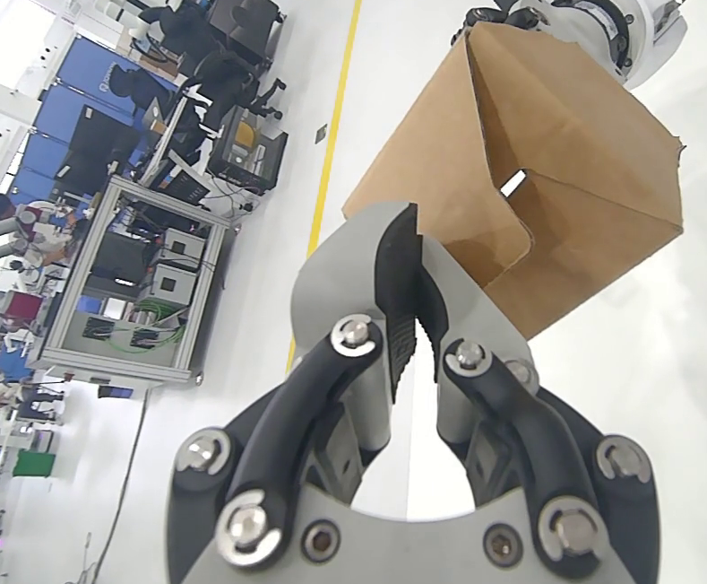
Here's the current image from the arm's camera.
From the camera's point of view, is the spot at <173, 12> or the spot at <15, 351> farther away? the spot at <15, 351>
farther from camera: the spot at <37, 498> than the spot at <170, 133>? yes
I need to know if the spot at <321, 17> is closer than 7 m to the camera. yes
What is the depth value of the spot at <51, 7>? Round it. 6.3 m
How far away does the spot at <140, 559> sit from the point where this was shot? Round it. 3.1 m
